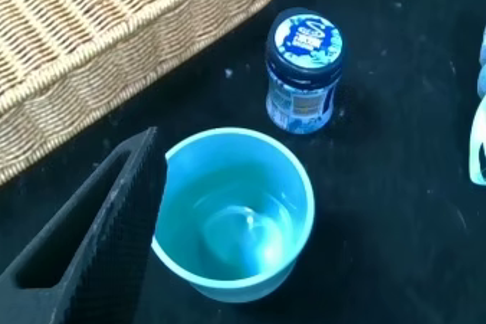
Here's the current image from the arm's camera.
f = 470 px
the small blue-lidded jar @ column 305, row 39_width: 1.8 inches
